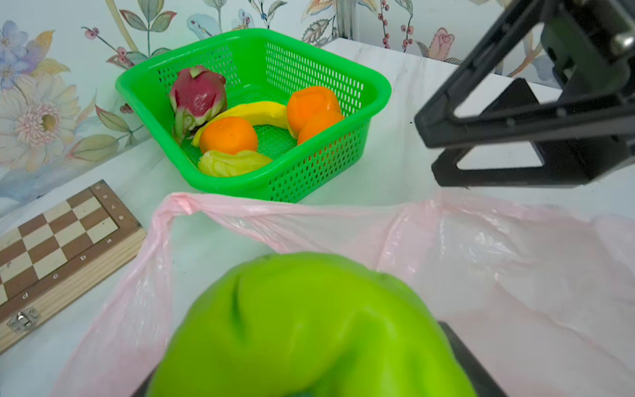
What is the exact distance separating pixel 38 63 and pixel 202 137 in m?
0.255

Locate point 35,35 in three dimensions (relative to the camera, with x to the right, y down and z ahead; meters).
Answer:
(-0.382, -0.207, 0.434)

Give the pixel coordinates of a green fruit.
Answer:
(312, 354)

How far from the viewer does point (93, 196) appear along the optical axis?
0.416 metres

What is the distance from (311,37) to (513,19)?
2.408 feet

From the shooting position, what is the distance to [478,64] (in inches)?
5.04

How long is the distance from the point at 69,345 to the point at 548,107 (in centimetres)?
39.9

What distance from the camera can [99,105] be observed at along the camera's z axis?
52.7cm

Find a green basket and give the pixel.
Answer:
[254,34]

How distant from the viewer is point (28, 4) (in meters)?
0.416

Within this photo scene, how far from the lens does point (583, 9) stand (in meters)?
0.112

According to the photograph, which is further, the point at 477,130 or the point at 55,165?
the point at 55,165

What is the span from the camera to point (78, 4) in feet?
1.480

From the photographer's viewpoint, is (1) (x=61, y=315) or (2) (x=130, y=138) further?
(2) (x=130, y=138)

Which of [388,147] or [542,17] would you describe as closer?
[542,17]

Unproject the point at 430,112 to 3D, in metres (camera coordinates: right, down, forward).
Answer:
(0.047, -0.033, 0.135)

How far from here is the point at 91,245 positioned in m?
0.360

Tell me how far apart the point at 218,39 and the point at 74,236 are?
14.63 inches

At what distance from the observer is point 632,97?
0.101m
